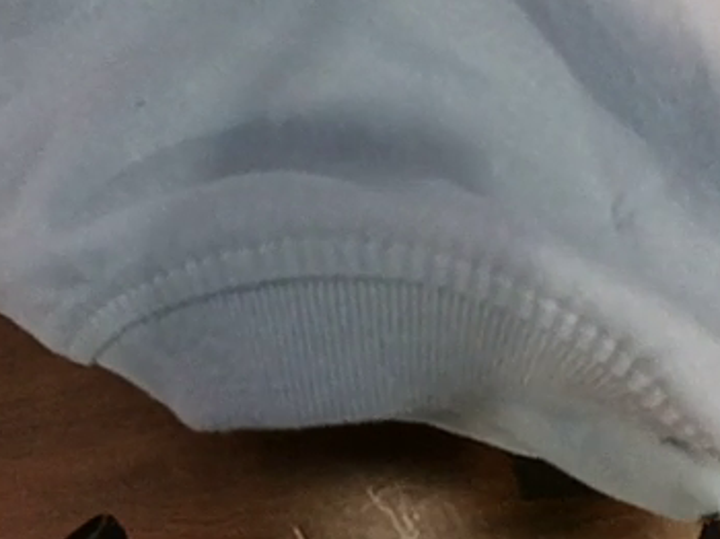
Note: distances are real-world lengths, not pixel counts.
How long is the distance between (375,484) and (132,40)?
0.284ft

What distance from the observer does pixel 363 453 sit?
12.0cm

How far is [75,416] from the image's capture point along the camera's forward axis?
0.129 metres

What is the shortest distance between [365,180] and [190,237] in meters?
0.028

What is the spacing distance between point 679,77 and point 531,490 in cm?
7.9

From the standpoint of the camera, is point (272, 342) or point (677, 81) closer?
point (677, 81)

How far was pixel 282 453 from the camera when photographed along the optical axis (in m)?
0.123

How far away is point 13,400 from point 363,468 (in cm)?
7.3

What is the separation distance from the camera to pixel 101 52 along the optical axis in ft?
0.343

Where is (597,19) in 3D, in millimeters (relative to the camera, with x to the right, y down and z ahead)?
(27, -29, 73)

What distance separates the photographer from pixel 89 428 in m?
0.129

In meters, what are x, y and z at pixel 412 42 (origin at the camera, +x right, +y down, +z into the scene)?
(0.008, -0.034, 0.099)

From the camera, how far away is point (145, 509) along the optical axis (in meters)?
0.130

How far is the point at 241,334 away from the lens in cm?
10.4

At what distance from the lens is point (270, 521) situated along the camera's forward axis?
0.126 metres

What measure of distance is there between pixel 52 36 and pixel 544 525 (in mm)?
122

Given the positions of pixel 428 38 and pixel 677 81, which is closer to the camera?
pixel 677 81

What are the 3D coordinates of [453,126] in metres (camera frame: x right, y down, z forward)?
(0.014, -0.021, 0.099)

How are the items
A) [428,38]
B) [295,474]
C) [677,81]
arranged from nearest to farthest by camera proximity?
[677,81] < [428,38] < [295,474]

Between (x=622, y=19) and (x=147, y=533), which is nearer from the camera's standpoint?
(x=622, y=19)

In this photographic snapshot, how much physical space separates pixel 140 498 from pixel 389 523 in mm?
50

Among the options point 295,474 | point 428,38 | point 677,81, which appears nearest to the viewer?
point 677,81

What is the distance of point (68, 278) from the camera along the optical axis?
0.356ft
